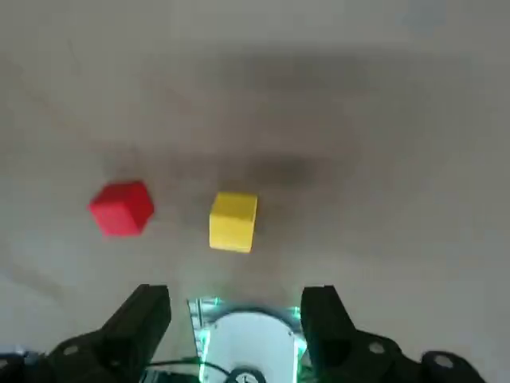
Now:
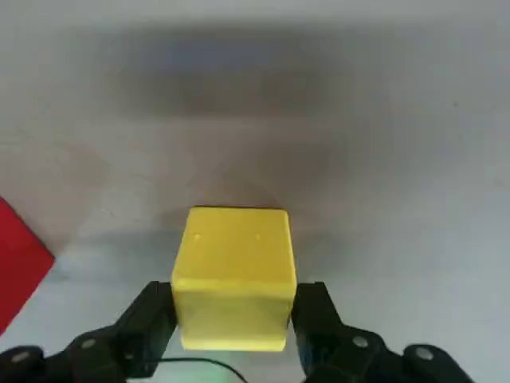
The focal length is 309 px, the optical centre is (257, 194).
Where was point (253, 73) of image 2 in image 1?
[246, 147]
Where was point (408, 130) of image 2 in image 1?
[303, 172]
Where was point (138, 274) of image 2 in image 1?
[190, 221]
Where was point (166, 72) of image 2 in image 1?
[215, 144]
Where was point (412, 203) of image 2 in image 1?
[309, 201]
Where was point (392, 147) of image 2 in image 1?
[298, 177]
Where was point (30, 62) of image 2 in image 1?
[170, 137]
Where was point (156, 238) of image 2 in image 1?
[201, 205]
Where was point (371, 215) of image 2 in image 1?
[293, 204]
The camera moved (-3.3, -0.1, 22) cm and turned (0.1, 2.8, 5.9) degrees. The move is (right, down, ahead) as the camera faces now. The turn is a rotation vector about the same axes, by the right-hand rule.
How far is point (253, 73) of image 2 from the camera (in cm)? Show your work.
In image 1: (246, 147)
Lens distortion: small
Without the rotation = (246, 147) rotated by (-0.1, -2.8, -5.9) degrees = (226, 150)
Shift in y = 150 - 73 = 77 px
Pixels from centre = 150 - 194 = -44 px
Depth = (focal length * move down - pixels from centre * move ahead) / shift = (309 * (-0.1) - (-44) * 22) / 77 = (-30.9 - (-968)) / 77 = 937.1 / 77 = 12.2 cm
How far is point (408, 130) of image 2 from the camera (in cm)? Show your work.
In image 1: (303, 172)
Lens distortion: small
Without the rotation = (303, 172) rotated by (-0.1, -2.8, -5.9) degrees = (285, 169)
Shift in x = 285 - 408 = -123 px
Pixels from centre = 285 - 257 = 28 px
Depth = (focal length * move right - pixels from centre * move ahead) / shift = (309 * (-3.3) - 28 * 22) / (-123) = (-1019.7 - 616) / (-123) = -1635.7 / (-123) = 13.3 cm
